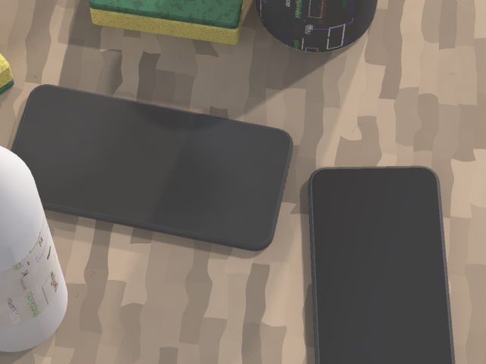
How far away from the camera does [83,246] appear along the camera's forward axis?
809 mm

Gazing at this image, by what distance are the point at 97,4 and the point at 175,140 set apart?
0.314 feet

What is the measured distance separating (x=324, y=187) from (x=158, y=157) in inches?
3.83

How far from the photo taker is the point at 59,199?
2.663 ft

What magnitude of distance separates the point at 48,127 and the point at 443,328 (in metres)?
0.26

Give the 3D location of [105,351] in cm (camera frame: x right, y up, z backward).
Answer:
(-7.6, -9.3, -78.3)

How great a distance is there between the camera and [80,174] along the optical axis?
818 mm

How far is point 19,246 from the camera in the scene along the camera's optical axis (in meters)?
0.67

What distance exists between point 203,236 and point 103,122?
0.303 feet

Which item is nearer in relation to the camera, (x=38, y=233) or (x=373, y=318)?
(x=38, y=233)

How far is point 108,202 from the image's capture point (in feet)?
2.66

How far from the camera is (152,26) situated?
2.815 ft

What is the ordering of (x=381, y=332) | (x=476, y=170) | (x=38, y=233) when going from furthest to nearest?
1. (x=476, y=170)
2. (x=381, y=332)
3. (x=38, y=233)

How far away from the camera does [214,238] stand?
0.80 m

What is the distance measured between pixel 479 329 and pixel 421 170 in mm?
98

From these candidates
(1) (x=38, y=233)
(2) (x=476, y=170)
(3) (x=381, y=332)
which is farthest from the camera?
(2) (x=476, y=170)

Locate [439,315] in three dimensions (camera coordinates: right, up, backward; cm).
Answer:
(10.8, -7.4, -78.4)

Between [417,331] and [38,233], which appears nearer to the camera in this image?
[38,233]

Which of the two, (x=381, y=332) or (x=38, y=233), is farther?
(x=381, y=332)

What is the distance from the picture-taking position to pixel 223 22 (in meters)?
0.84

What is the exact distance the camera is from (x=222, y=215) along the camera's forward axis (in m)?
0.81

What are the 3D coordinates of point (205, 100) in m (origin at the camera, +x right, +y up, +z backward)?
(-0.022, 0.049, -0.848)

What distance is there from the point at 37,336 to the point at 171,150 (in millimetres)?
134
